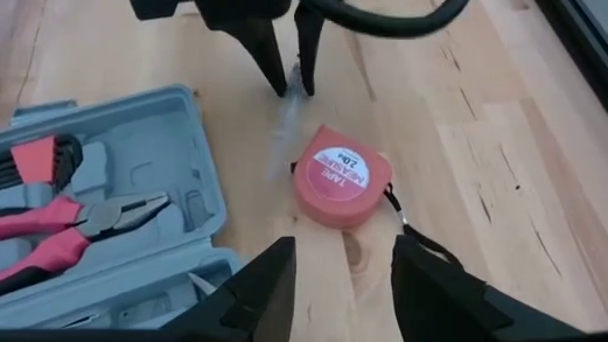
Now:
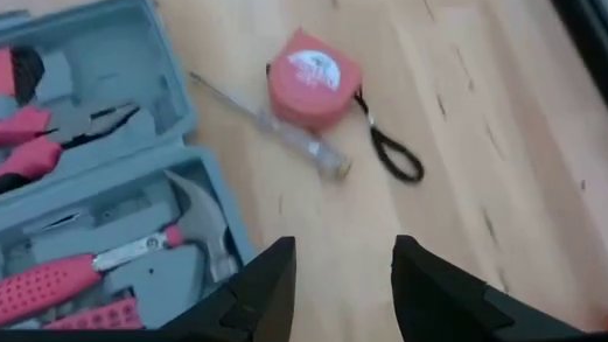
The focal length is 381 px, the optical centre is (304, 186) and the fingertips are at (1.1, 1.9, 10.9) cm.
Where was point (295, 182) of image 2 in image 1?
[323, 289]
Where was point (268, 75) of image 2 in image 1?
[294, 174]
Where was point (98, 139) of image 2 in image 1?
[125, 233]
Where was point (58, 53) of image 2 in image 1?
[99, 143]
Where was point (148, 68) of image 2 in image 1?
[182, 160]
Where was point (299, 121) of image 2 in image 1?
[327, 223]
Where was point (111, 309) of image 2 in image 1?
out of view
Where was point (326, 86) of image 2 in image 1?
[354, 184]
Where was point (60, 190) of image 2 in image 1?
[79, 289]
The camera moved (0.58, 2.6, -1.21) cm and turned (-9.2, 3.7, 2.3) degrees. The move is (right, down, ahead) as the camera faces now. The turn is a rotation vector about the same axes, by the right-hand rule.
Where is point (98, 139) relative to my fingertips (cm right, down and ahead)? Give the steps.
Match in image 1: (125, 233)
Lens distortion: small
With the camera's turn undone = (125, 233) rotated by (9.2, -3.7, -2.3) degrees = (97, 180)
Parallax in y = 180 − 139 = 41 px
Pixels from centre = 180 − 186 = -6 px
Depth = (focal length × move down − pixels from centre × move ahead) / parallax = (381 × 2.6 − (-6) × (-1.21)) / 41 = (990.6 − 7.26) / 41 = 983.34 / 41 = 24.0 cm
Right of the camera = (x − centre x) × depth / focal length = (98 − 304) × 24.0 / 381 = -13.0 cm
Down from the camera = (y − centre y) × depth / focal length = (139 − 186) × 24.0 / 381 = -3.0 cm
From the fingertips = (right, down, depth) − fingertips = (-13.0, -3.0, 24.0) − (1.1, 1.9, 10.9) = (-14.1, -4.9, 13.1) cm
Between the fingers? no
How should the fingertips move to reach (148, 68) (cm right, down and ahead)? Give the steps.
Match in image 1: (182, 160)
Lens distortion: small
With the camera's turn undone = (182, 160) rotated by (9.2, -3.7, -2.3) degrees = (149, 102)
Parallax in y = 102 − 68 = 34 px
Pixels from centre = 102 − 186 = -84 px
Depth = (focal length × move down − pixels from centre × move ahead) / parallax = (381 × 2.6 − (-84) × (-1.21)) / 34 = (990.6 − 101.64) / 34 = 888.96 / 34 = 26.1 cm
Right of the camera ≈ -10.8 cm
Down from the camera ≈ -8.2 cm
From the fingertips = (right, down, depth) − fingertips = (-10.8, -8.2, 26.1) − (1.1, 1.9, 10.9) = (-11.9, -10.1, 15.2) cm
Between the fingers? no
